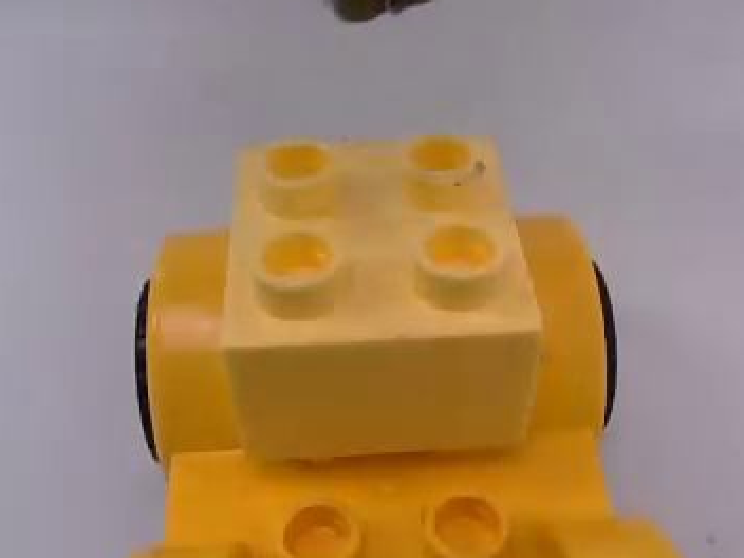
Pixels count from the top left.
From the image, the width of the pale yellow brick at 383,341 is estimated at 3.3 cm.
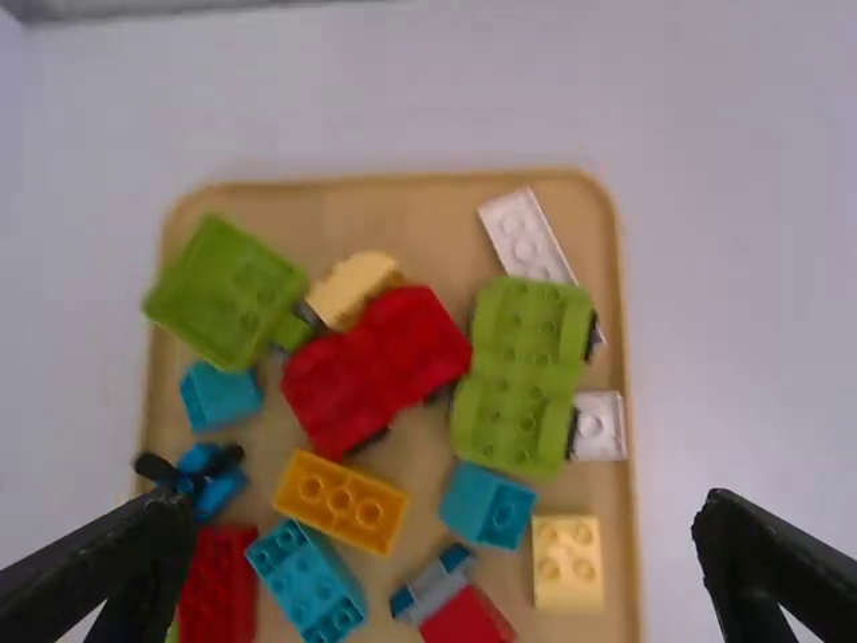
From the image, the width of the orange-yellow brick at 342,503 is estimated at 3.4 cm.
